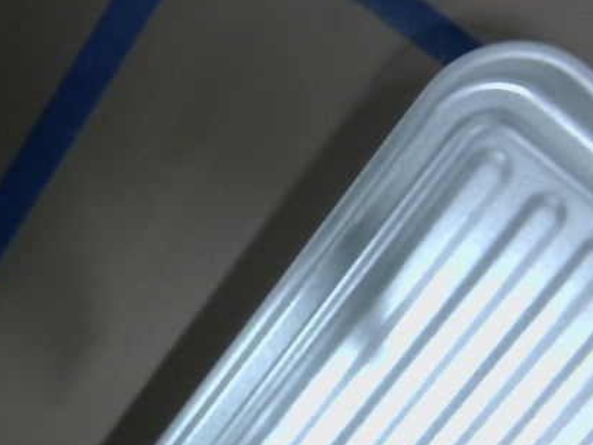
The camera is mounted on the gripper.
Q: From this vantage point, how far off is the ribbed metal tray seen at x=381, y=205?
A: 18 centimetres
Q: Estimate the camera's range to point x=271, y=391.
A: 19 centimetres
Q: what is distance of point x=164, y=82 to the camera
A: 17 centimetres
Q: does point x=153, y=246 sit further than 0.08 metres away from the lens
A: yes
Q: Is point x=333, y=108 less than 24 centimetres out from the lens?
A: yes
